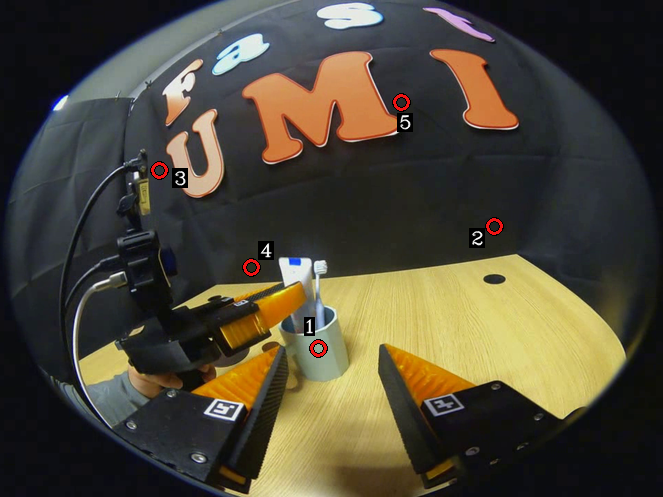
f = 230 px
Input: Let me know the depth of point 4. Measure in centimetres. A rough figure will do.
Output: 71 cm
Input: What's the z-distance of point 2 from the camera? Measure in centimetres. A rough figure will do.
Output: 45 cm
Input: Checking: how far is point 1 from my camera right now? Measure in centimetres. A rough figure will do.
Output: 22 cm
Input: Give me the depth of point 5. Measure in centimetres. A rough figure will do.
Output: 37 cm
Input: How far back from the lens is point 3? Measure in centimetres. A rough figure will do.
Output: 62 cm
